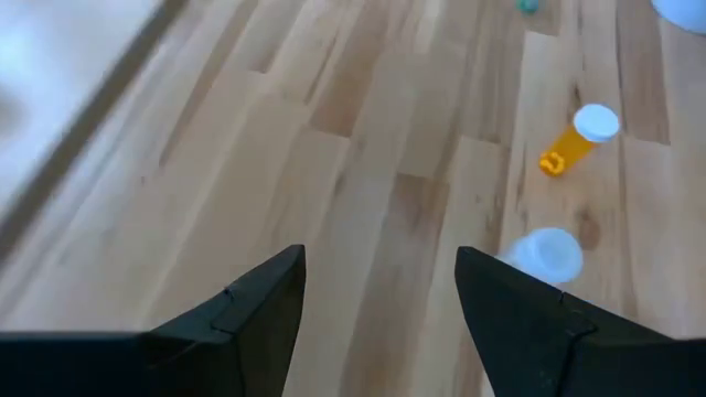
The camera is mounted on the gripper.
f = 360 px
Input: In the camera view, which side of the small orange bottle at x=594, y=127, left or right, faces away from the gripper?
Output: Right
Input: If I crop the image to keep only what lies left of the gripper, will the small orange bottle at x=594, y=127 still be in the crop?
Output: No
